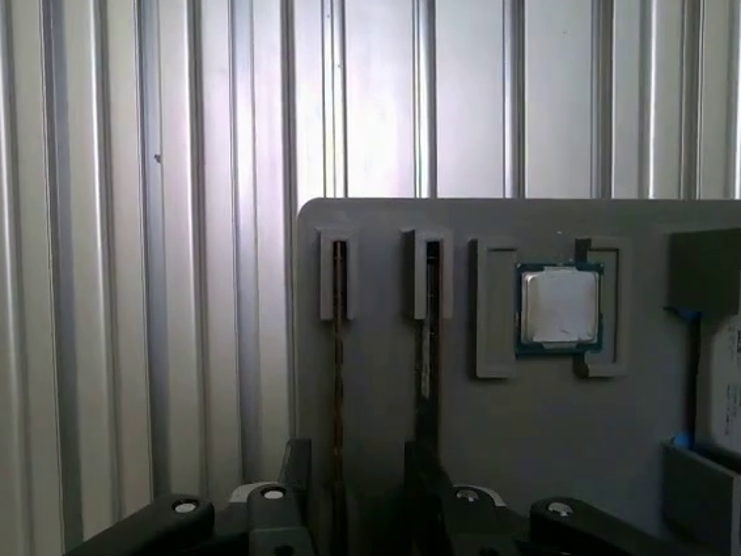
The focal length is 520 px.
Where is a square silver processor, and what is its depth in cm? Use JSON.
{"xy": [559, 317], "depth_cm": 21.0}
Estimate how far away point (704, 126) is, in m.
0.228
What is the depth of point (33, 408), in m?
0.225
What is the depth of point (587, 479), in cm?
22.6
